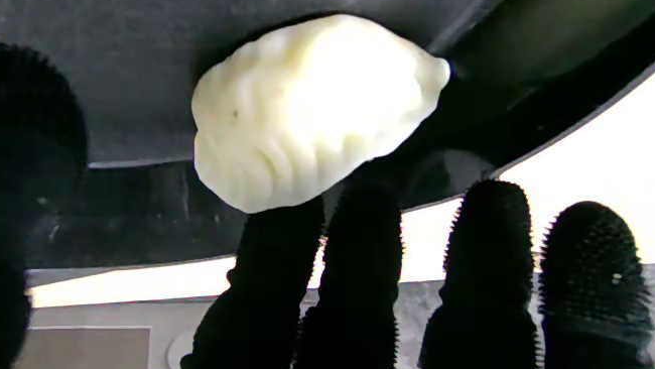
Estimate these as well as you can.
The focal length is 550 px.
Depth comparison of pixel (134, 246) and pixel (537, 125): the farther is pixel (134, 246).
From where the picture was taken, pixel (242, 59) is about 13 cm away.
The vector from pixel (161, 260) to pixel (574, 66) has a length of 13 cm.
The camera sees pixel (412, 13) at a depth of 13 cm.
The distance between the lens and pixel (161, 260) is 18 cm.
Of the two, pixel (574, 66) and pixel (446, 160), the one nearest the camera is pixel (574, 66).
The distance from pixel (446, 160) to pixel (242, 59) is 6 cm.
